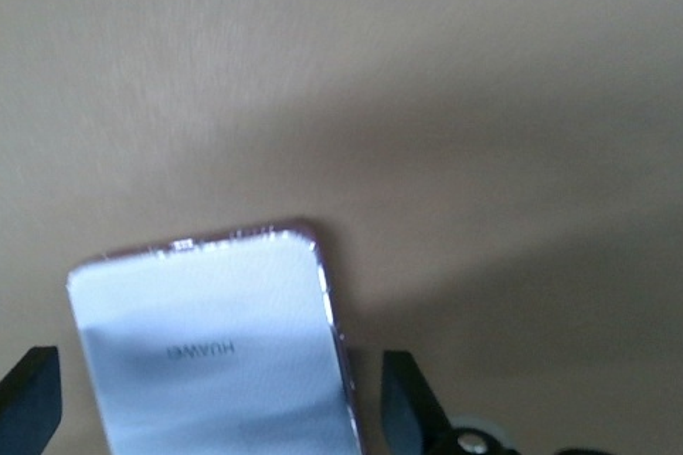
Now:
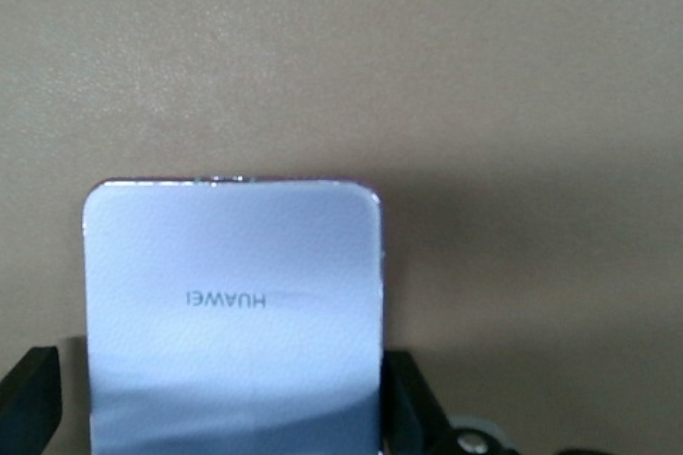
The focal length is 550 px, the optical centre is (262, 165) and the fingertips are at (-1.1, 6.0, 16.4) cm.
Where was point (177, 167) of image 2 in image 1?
[145, 230]
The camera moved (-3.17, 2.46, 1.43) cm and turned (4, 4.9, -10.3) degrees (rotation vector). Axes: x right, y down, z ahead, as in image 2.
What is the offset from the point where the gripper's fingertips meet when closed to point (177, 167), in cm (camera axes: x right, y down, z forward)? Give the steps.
Match in image 1: (145, 230)
Lens distortion: small
With the camera's turn undone = (145, 230) rotated by (-4, -4.9, 10.3) degrees = (80, 244)
Parallax in x = 80 - 177 = -97 px
Pixels from centre = 80 - 262 = -182 px
Depth = (focal length * move right - pixels from centre * move ahead) / parallax = (550 * (-3.17) - (-182) * 1.43) / (-97) = (-1743.5 - (-260.26)) / (-97) = -1483.24 / (-97) = 15.3 cm
Right of the camera = (x - centre x) * depth / focal length = (177 - 262) * 15.3 / 550 = -2.4 cm
Down from the camera = (y - centre y) * depth / focal length = (167 - 165) * 15.3 / 550 = 0.1 cm
From the fingertips = (right, down, depth) - fingertips = (-2.4, 0.1, 15.3) - (-1.1, 6.0, 16.4) = (-1.3, -5.9, -1.1) cm
Would closing now pinch that exact spot? no
